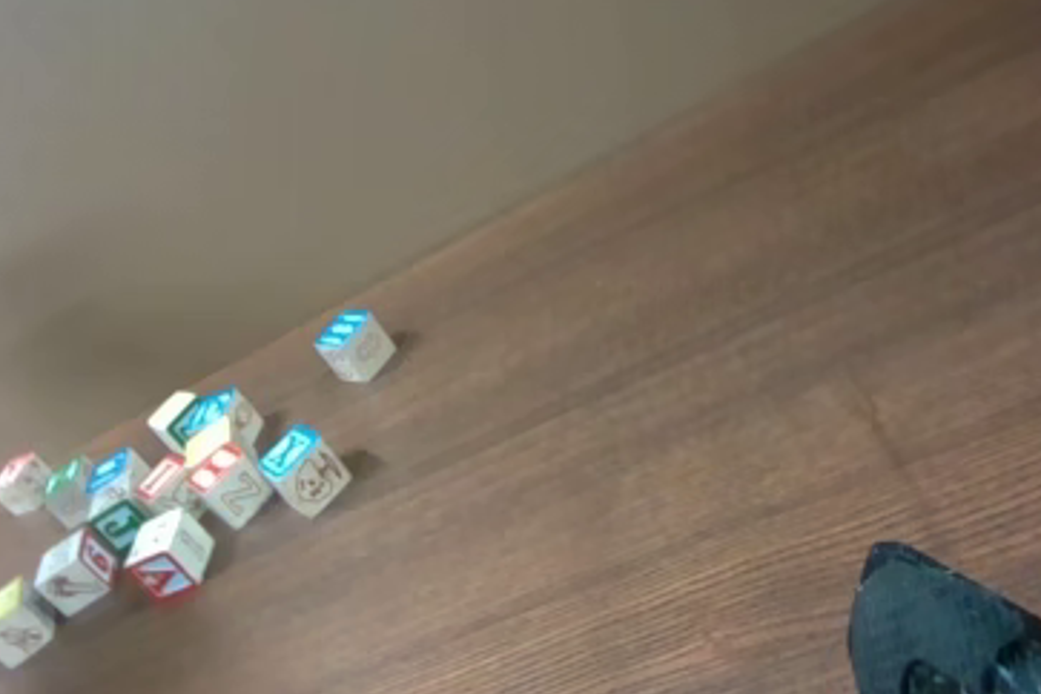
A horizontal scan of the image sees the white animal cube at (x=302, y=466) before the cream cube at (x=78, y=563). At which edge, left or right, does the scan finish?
left

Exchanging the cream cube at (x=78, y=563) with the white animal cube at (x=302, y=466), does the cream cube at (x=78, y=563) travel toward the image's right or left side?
right

